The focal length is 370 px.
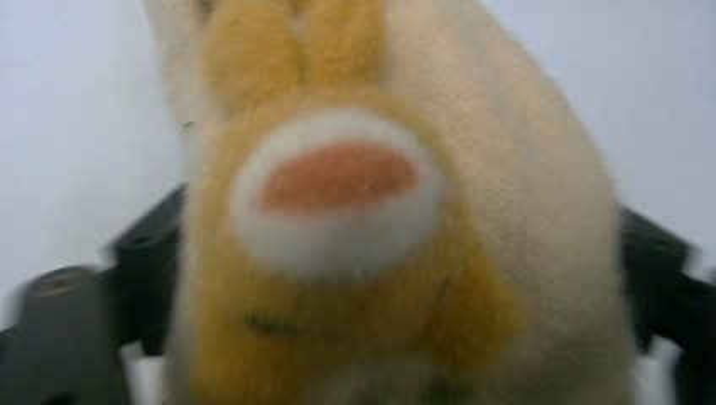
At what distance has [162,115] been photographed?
112 mm

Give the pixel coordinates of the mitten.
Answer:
[397,253]

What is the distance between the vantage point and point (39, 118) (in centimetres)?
11.2

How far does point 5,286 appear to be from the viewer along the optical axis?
9.9 centimetres

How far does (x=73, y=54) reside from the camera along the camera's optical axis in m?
0.117

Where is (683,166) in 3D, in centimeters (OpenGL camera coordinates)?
(9.9, 1.1, -11.1)

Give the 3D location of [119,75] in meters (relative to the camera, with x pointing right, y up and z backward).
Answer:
(-0.076, 0.041, -0.116)

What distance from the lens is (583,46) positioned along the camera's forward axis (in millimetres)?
120

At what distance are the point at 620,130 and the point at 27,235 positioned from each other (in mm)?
179

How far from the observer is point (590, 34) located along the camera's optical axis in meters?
0.122

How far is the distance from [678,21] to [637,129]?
45mm

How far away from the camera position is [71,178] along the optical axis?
10.7cm

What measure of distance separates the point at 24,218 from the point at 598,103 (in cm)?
17.6

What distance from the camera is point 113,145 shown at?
0.360 ft

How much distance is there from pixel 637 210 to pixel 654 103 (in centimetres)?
3.7
